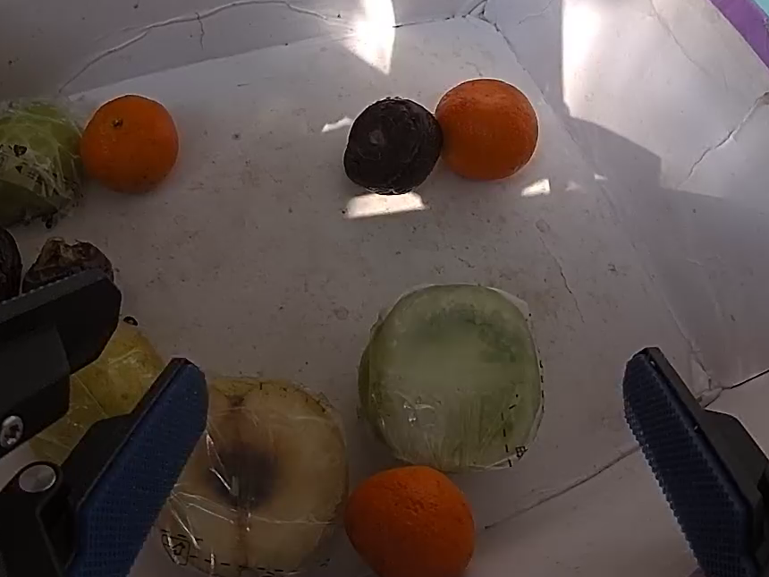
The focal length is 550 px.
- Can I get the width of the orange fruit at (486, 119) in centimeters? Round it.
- roughly 4cm
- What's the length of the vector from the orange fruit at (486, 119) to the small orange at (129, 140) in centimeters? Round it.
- roughly 14cm
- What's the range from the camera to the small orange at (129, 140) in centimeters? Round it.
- roughly 19cm
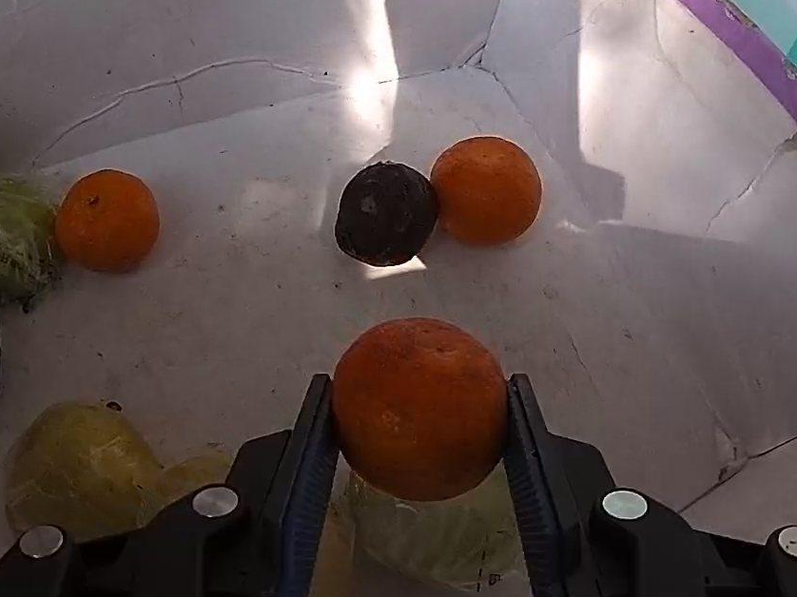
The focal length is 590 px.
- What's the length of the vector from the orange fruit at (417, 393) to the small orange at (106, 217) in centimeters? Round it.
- roughly 15cm
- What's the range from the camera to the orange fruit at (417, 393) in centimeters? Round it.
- roughly 10cm
